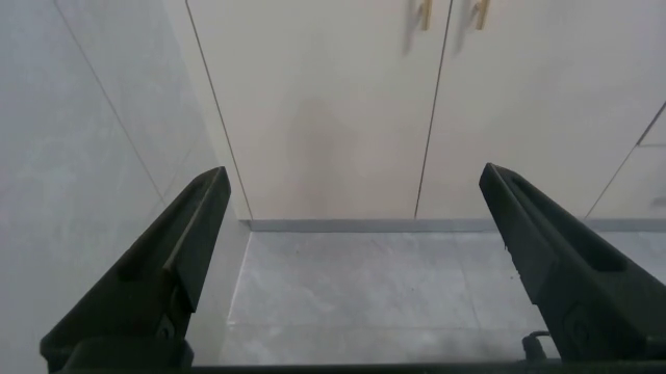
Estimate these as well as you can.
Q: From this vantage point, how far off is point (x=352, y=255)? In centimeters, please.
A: 88.0 cm
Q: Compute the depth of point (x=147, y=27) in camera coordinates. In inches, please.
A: 17.1 in
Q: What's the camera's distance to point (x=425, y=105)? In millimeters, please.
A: 556 mm
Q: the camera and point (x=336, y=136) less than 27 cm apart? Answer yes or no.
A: no
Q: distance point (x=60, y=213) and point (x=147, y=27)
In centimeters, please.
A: 26.2 cm
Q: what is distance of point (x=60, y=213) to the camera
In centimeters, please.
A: 31.9 cm
